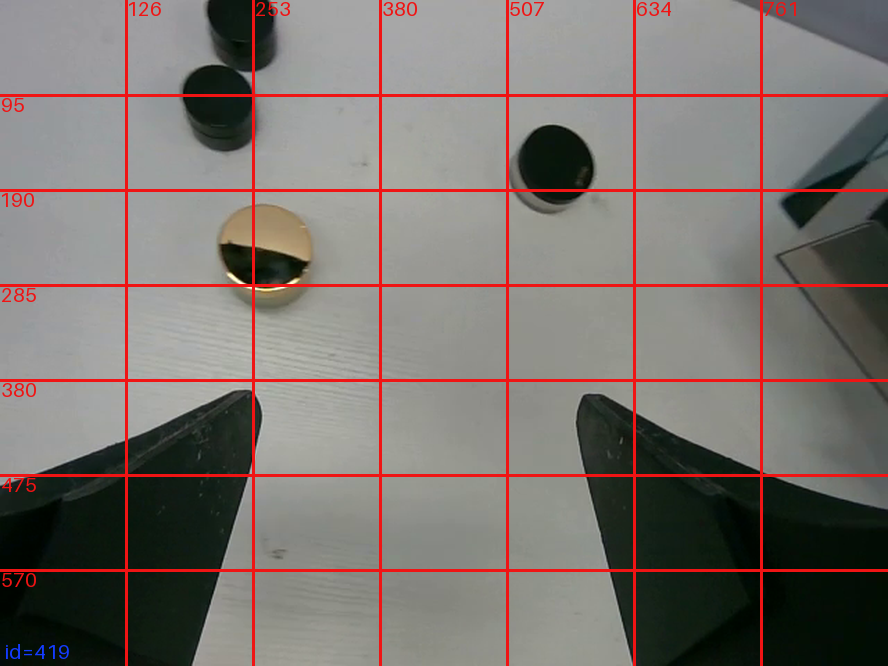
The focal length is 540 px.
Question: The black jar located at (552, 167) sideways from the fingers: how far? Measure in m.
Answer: right 0.090

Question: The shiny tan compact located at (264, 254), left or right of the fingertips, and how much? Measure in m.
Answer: left 0.099

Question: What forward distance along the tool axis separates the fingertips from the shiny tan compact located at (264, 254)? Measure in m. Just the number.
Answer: 0.162

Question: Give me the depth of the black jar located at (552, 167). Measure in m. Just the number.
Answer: 0.408

